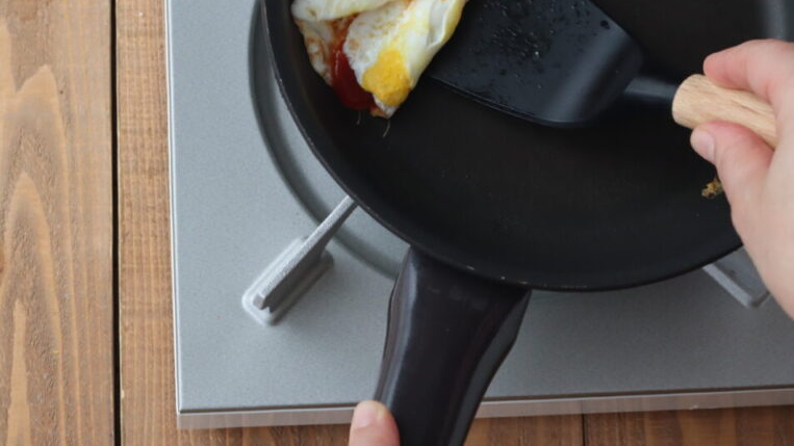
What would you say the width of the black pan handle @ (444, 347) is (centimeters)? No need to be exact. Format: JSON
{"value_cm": 4}
